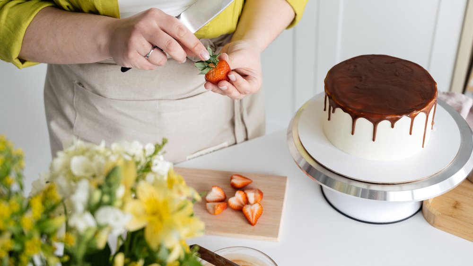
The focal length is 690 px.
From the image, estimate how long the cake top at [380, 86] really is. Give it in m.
About 0.170 m

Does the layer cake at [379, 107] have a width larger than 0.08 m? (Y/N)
Y

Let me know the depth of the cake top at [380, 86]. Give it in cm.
About 105.2 cm

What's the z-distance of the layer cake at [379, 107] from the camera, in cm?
About 100.9 cm

